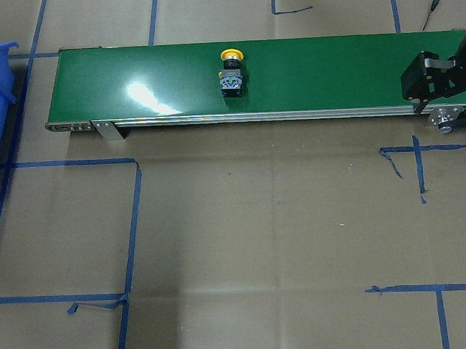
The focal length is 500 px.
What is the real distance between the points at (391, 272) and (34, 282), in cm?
57.6
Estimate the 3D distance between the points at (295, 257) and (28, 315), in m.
0.43
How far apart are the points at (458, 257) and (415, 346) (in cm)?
15.7
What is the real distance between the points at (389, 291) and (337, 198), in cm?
17.0
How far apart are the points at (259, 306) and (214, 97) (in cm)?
35.6
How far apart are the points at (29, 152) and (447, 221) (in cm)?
74.3
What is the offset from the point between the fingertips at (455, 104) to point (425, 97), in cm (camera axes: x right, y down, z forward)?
-5.1, -0.3, -4.7
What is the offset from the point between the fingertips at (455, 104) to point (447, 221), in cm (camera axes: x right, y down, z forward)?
7.2, 16.6, 22.5
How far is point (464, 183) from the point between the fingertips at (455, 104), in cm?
29.0
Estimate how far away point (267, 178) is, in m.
0.87
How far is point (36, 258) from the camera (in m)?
0.83
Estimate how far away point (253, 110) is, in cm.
84.7
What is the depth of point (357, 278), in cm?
79.0
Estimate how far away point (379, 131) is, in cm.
89.6
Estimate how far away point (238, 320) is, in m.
0.77
